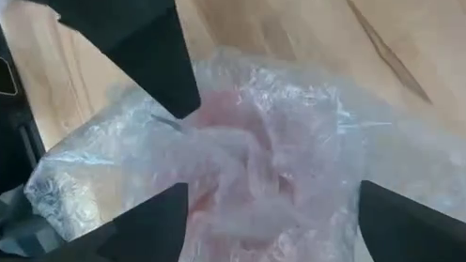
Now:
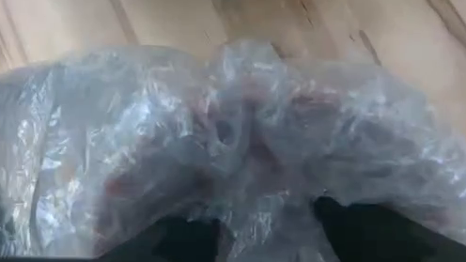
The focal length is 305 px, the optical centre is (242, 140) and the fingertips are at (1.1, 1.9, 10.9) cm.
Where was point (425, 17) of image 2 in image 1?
[378, 67]
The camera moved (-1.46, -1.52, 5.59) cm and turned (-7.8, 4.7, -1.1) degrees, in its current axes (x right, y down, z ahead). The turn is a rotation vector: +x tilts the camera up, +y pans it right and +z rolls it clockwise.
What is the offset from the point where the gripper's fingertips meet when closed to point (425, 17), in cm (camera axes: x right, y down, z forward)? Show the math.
Same point in image 1: (378, 67)
Lens distortion: small
Corrected for the turn = (378, 67) rotated by (7.8, -4.7, 1.1) degrees = (356, 27)
Disparity in x = 356 − 425 = -69 px
Pixels from centre = 356 − 242 = 114 px
Depth = (focal length × move right − pixels from centre × move ahead) ÷ disparity = (305 × (-1.46) − 114 × 5.59) ÷ (-69) = (-445.3 − 637.26) ÷ (-69) = -1082.56 ÷ (-69) = 15.7 cm
Right of the camera = (x − centre x) × depth ÷ focal length = (425 − 242) × 15.7 ÷ 305 = 9.4 cm
Down from the camera = (y − centre y) × depth ÷ focal length = (17 − 140) × 15.7 ÷ 305 = -6.3 cm
From the fingertips = (right, down, depth) − fingertips = (9.4, -6.3, 15.7) − (1.1, 1.9, 10.9) = (8.3, -8.2, 4.8) cm
Between the fingers? no
